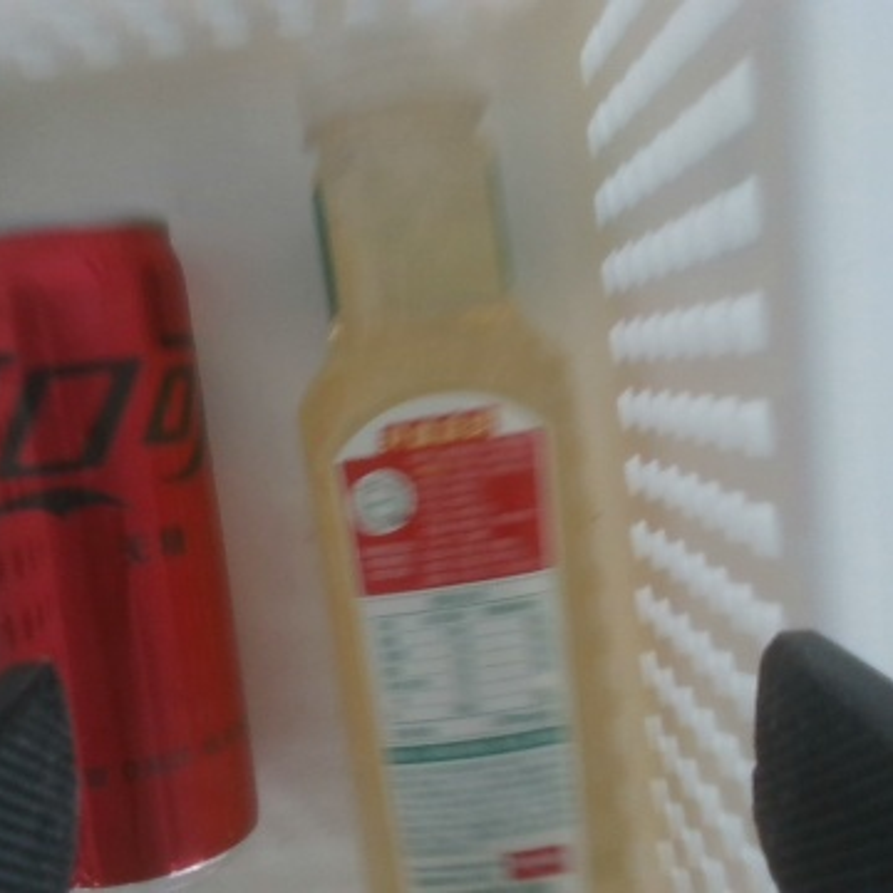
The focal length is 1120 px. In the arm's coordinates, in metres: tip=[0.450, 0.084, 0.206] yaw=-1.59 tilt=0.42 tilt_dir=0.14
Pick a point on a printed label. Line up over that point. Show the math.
Printed label: at (462, 546)
Spot straight below the gripper: (452, 616)
Offset right in the picture ≈ 0.002 m
Offset up in the picture ≈ 0.013 m
Picture right, in the arm's axes = (cos(yaw), sin(yaw)) = (cos(-1.59), sin(-1.59)) = (-0.019, -1.000)
Picture up, in the arm's axes = (-sin(yaw), cos(yaw)) = (1.000, -0.019)
Move = offset right × picture right + offset up × picture up = 0.002 × (-0.019, -1.000) + 0.013 × (1.000, -0.019) = (0.013, -0.002) m
Target = tip + move = (0.450, 0.084) + (0.013, -0.002) = (0.463, 0.082) m
Length of the move = √(0.013² + (-0.002)²) = 0.013 m
Already lined up (within 0.02 m)? 0.013 < 0.02, so yes
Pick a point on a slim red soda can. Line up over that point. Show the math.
Slim red soda can: at (102, 532)
Spot straight below the gripper: (452, 616)
Offset right in the picture ≈ -0.069 m
Offset up in the picture ≈ 0.019 m
Picture right, in the arm's axes = (cos(yaw), sin(yaw)) = (cos(-1.59), sin(-1.59)) = (-0.019, -1.000)
Picture up, in the arm's axes = (-sin(yaw), cos(yaw)) = (1.000, -0.019)
Move = offset right × picture right + offset up × picture up = -0.069 × (-0.019, -1.000) + 0.019 × (1.000, -0.019) = (0.020, 0.069) m
Target = tip + move = (0.450, 0.084) + (0.020, 0.069) = (0.470, 0.153) m
Length of the move = √(0.020² + 0.069²) = 0.072 m
Already lined up (within 0.02 m)? 0.072 ≥ 0.02, so no
